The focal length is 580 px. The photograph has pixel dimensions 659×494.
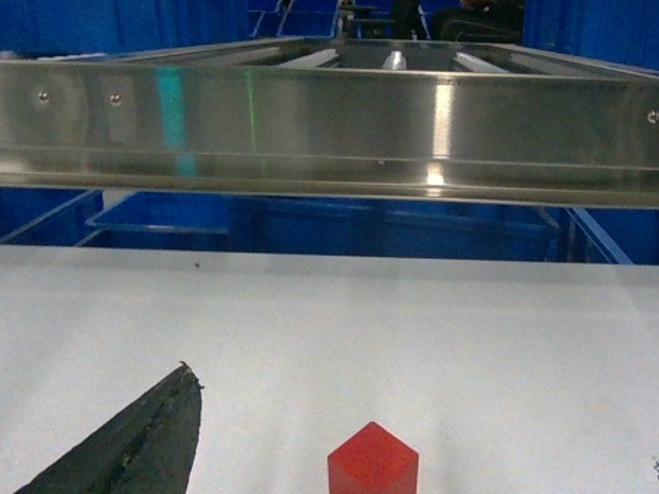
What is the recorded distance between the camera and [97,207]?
1516 millimetres

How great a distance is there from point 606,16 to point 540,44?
20.5 cm

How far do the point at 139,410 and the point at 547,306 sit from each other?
0.433 m

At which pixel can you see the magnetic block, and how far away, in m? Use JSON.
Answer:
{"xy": [372, 477], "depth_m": 0.287}

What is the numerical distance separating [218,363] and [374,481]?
0.173 m

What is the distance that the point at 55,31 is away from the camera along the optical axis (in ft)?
3.137

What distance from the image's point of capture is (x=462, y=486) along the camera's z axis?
319mm

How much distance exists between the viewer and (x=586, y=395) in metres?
0.378

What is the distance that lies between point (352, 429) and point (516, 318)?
0.576 ft

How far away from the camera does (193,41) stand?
99.0 centimetres

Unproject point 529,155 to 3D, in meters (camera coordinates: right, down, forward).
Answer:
(0.156, -0.071, 0.439)

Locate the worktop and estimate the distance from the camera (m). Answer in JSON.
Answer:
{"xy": [519, 335], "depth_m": 0.434}

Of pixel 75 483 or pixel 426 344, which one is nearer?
pixel 75 483

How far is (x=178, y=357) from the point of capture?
1.409ft

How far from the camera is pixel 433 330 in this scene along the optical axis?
44.4 cm

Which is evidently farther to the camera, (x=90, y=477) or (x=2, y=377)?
(x=2, y=377)

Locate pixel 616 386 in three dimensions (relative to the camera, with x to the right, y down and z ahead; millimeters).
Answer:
(200, 98, 385)

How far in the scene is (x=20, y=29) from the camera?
0.961m

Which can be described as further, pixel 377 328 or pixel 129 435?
pixel 377 328
